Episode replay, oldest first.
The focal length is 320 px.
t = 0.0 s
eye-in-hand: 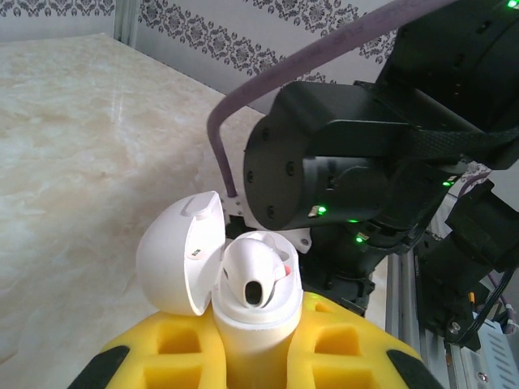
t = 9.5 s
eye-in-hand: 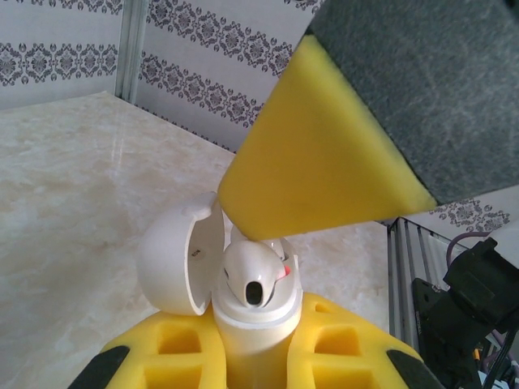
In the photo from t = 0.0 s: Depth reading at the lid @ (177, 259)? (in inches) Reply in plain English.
Somewhere near 2.5 in.
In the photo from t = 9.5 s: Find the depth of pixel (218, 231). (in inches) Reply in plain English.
Estimated at 3.3 in.
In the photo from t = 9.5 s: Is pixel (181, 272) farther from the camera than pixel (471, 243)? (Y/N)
N.
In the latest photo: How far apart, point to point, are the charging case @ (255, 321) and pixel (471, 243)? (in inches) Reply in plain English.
I get 30.2 in.
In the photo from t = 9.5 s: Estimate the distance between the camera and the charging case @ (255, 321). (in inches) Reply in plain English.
It's about 2.6 in away.
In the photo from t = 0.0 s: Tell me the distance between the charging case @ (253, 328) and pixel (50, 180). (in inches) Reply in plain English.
~13.9 in
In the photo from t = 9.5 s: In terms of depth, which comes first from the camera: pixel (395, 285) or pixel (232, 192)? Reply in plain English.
It looks like pixel (232, 192) is nearer.
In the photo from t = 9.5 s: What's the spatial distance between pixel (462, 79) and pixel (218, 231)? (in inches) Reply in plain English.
That's roughly 2.4 in.
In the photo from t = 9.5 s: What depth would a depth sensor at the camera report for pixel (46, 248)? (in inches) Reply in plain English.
About 13.6 in from the camera.
